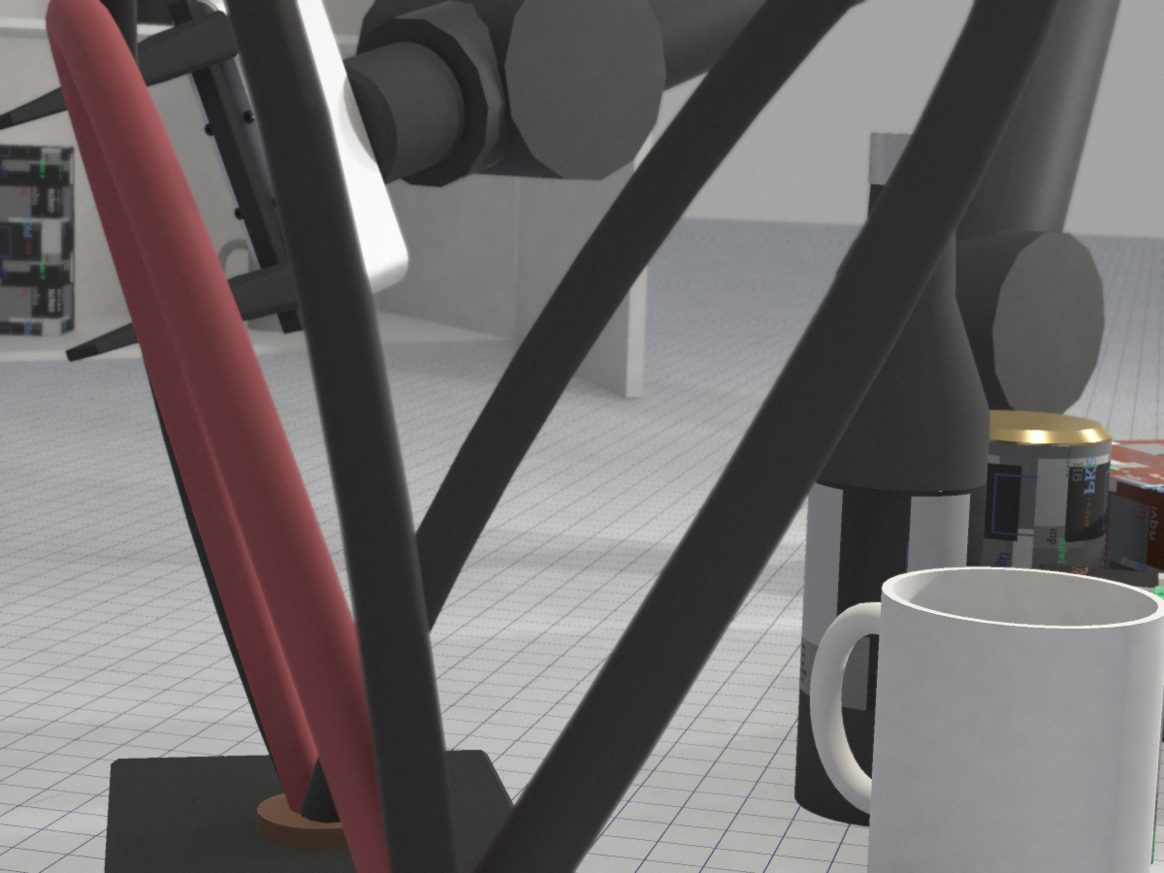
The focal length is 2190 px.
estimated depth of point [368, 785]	296 millimeters
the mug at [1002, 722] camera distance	608 millimeters
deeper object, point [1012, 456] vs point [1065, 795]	point [1012, 456]
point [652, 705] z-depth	305 millimeters
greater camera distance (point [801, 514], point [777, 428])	point [801, 514]
